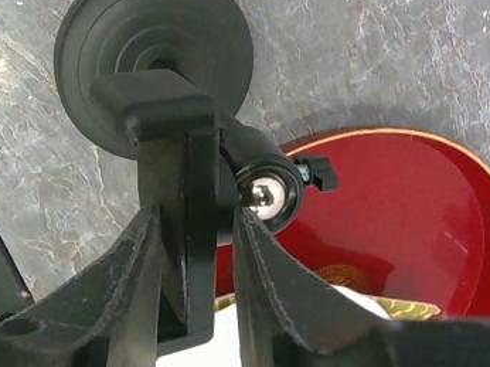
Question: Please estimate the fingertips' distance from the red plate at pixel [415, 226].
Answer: Straight-line range from the fingertips to the red plate: 316 mm.

